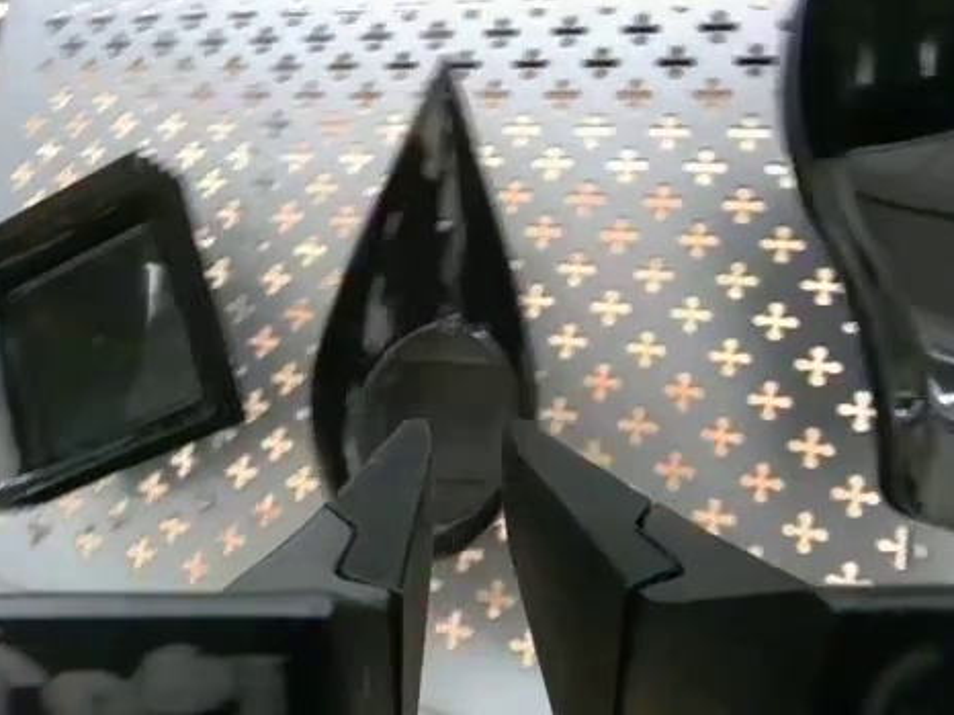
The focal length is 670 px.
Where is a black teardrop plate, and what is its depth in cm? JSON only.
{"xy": [430, 347], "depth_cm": 14.0}
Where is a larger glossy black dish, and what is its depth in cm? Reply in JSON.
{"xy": [932, 244], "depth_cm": 11.8}
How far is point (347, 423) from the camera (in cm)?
14.7
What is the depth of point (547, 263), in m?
0.15
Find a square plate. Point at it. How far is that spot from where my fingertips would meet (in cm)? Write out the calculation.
Where the fingertips would meet: at (480, 454), depth ≈ 10.9 cm
Square plate: at (91, 357), depth ≈ 15.4 cm
Forward = object depth − fingertip depth = 15.4 − 10.9 = 4.5 cm
Right of the fingertips ≈ -8.6 cm
Down from the fingertips ≈ -1.5 cm
Total distance = √(forward² + right² + down²) = √(4.5² + (-8.6)² + (-1.5)²) = 9.8 cm
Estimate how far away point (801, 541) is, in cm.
12.5
